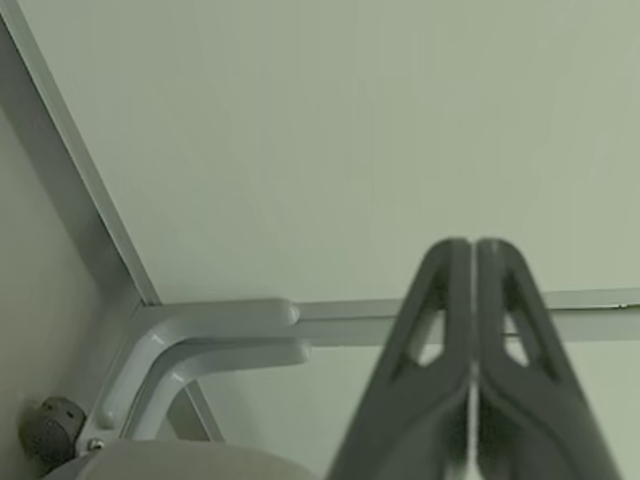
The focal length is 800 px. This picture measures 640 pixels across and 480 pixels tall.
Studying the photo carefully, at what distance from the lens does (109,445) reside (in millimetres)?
751

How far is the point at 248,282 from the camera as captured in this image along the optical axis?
0.902 meters

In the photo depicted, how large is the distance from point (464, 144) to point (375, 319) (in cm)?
26.5

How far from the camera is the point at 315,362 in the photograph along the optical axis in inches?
38.18

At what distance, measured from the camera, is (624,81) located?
2.174ft

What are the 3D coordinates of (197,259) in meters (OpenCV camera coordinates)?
(-0.127, 0.021, 0.888)

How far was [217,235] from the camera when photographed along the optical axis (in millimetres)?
860

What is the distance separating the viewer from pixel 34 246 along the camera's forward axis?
0.856m

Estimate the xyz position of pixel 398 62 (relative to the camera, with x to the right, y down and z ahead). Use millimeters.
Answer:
(70, -155, 689)

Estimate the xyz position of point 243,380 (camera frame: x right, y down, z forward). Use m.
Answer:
(-0.090, 0.173, 1.007)

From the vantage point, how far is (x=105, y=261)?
0.987 meters

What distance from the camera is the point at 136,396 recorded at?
913mm

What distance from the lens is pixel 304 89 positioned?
0.724 m
